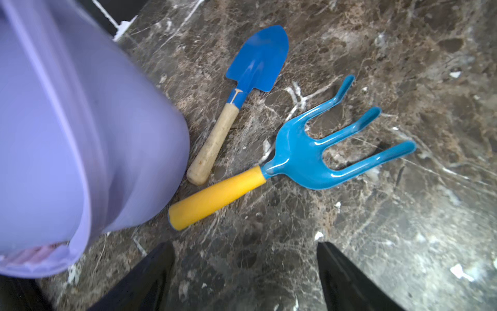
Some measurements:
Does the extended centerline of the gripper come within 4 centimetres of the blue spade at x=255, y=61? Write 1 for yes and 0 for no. 0
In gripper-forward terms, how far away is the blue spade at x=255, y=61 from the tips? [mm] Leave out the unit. 170
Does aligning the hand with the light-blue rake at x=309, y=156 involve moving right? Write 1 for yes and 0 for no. 1
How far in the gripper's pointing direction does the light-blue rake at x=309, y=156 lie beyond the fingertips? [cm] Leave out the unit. 8.1
